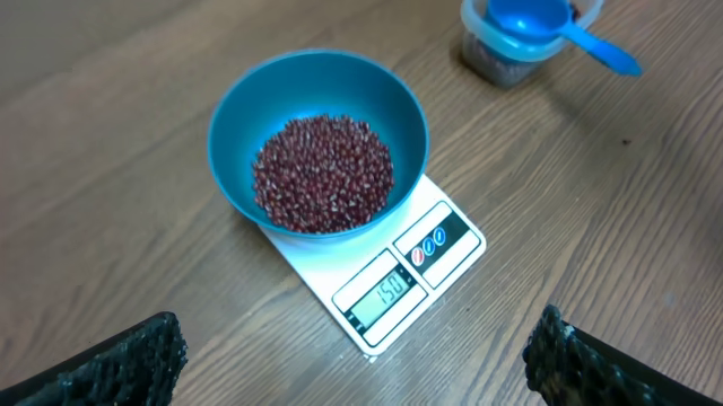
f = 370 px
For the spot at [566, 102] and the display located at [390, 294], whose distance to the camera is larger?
Probably the spot at [566, 102].
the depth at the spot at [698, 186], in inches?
I'd say 15.5 in.
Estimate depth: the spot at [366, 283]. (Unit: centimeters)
About 31.8 cm.
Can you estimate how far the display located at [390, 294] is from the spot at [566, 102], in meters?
Estimated: 0.318 m.
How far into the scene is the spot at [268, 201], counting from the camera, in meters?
Close to 0.312 m.
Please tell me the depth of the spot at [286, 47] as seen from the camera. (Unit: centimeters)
Roughly 45.1 cm from the viewpoint.
